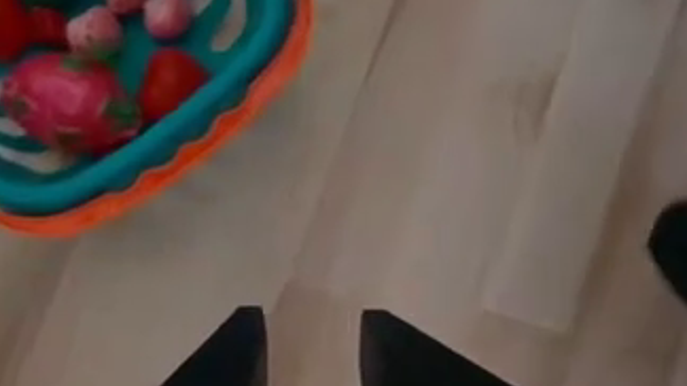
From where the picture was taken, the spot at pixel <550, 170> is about 14 inches away.
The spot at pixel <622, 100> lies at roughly 15 inches from the camera.
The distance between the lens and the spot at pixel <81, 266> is 13 inches.
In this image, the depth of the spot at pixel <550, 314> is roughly 14 inches.
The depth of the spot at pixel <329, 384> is 13 inches.
